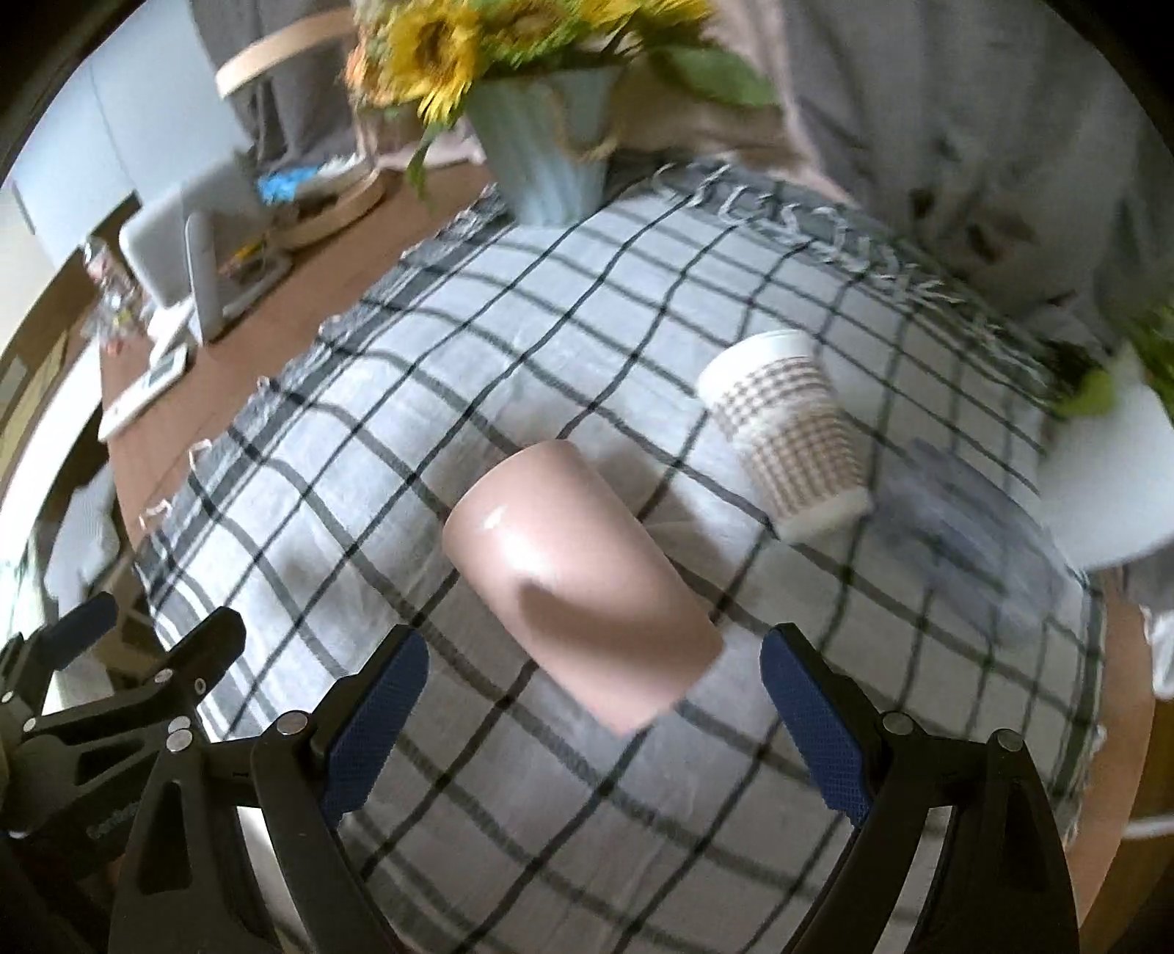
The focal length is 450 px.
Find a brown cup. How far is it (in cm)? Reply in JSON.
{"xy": [544, 541], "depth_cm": 15.7}
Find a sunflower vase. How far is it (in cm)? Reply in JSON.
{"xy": [544, 137], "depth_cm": 27.1}
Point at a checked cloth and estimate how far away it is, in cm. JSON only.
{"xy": [511, 829], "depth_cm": 16.4}
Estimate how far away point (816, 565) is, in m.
0.22
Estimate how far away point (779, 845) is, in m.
0.15
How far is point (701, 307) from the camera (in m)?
0.30
